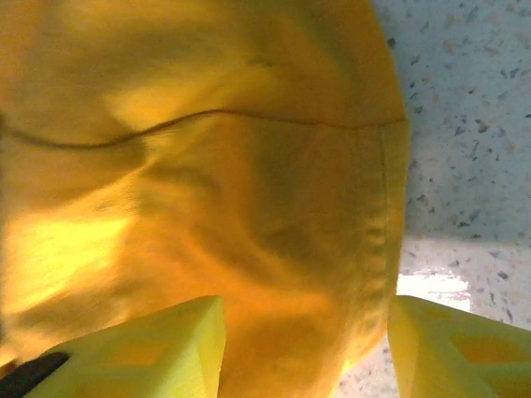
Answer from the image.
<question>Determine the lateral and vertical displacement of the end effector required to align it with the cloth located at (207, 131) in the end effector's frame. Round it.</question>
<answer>Aligning the claw with the cloth located at (207, 131) in gripper coordinates takes 3cm left and 4cm up.</answer>
